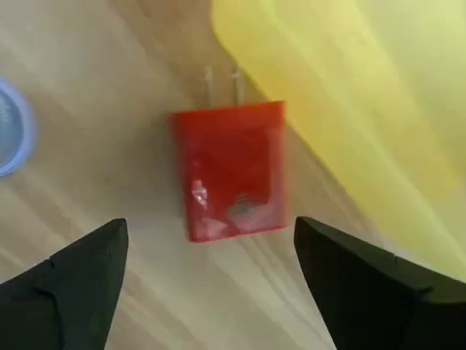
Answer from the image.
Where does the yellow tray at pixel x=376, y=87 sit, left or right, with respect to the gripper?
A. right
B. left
A
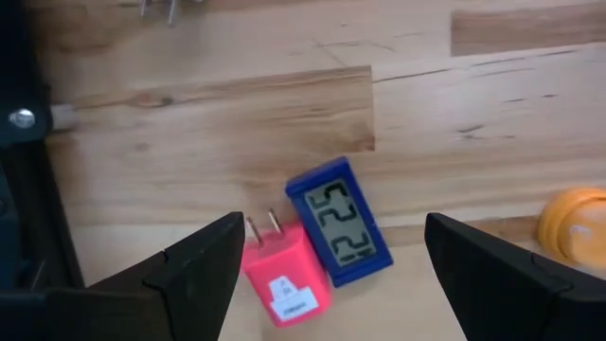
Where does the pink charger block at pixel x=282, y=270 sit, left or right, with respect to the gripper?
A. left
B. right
A
